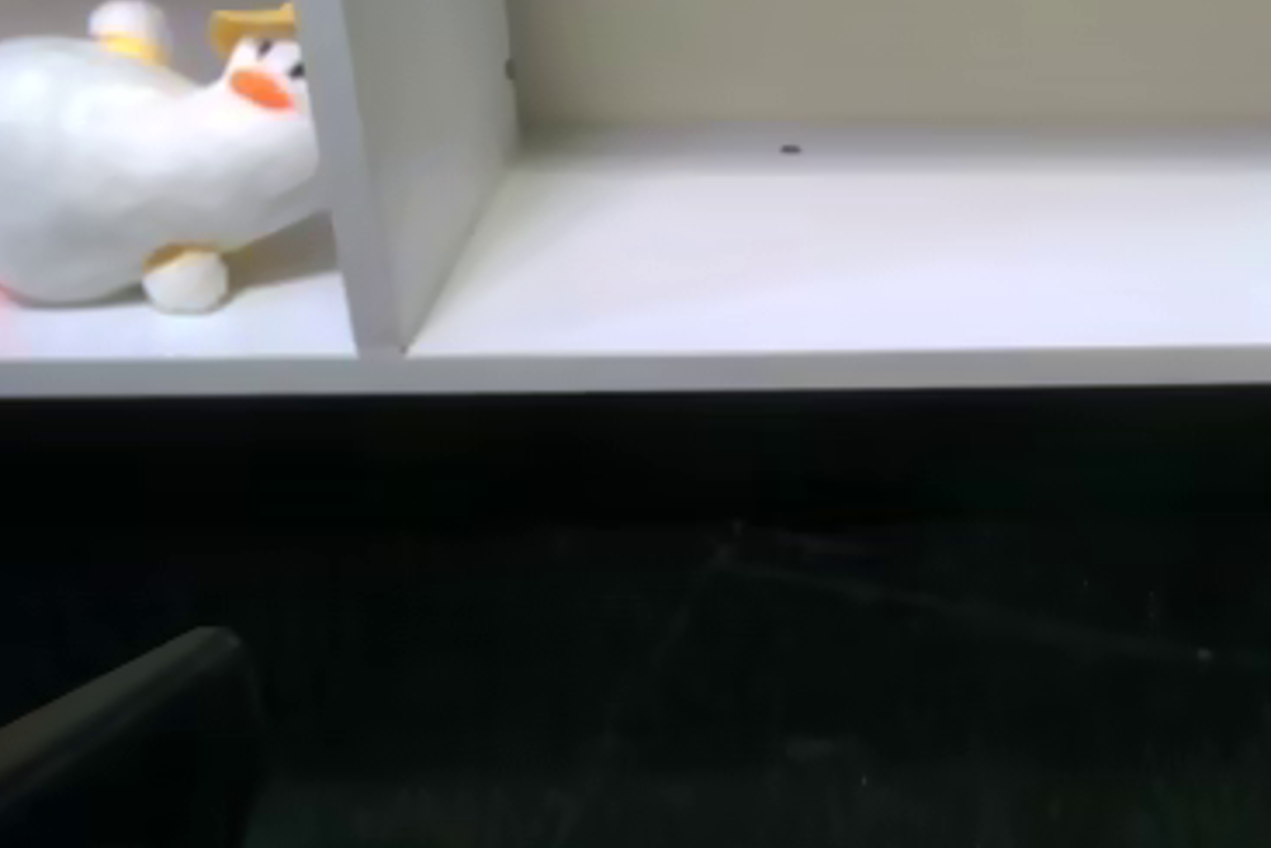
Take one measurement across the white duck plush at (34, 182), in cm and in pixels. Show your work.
Real span ≈ 7.5 cm
Endpoints: (33, 40), (35, 303)
Span in the image = √((35 - 33)² + (303 - 40)²) = 263 px
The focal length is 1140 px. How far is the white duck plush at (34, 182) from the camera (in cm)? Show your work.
Distance = focal length × real span / span in the image = 1140 × 7.5 / 263 = 32.5 cm
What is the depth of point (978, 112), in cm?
48.1
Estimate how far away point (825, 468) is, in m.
0.418
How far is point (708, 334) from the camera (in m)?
0.333
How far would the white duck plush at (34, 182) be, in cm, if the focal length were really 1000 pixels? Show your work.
Distance = focal length × real span / span in the image = 1000 × 7.5 / 263 = 28.5 cm
